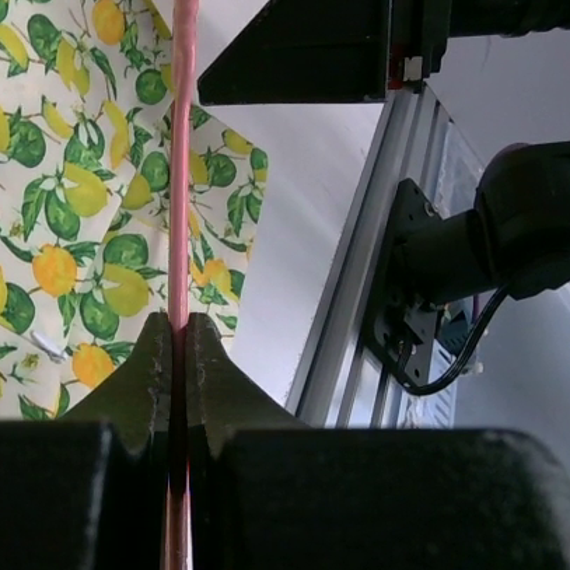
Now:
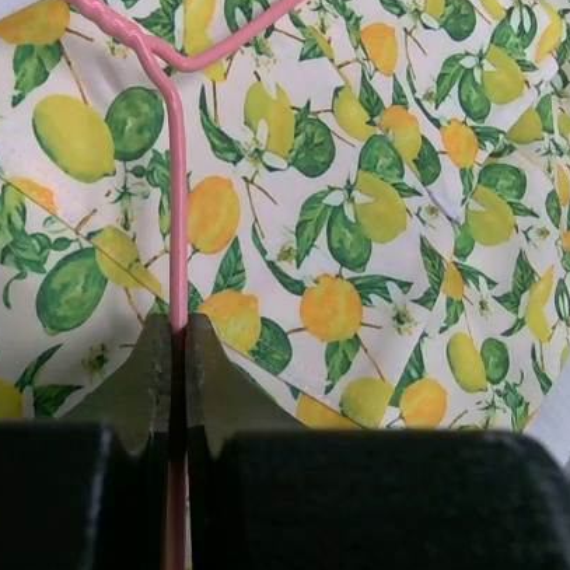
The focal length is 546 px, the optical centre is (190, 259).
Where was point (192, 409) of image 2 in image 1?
on the gripper
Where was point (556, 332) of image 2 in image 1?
hidden
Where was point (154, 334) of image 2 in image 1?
on the gripper
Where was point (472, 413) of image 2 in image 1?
hidden
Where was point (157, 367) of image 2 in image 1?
on the gripper
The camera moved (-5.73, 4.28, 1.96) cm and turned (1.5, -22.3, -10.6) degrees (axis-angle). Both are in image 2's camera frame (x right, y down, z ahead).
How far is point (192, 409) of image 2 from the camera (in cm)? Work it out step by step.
In image 1: it moves with the camera, so can't triangulate
Estimated depth ≈ 8.4 cm
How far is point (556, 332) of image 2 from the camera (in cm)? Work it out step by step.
In image 1: hidden, so can't triangulate
Estimated depth ≈ 22.9 cm
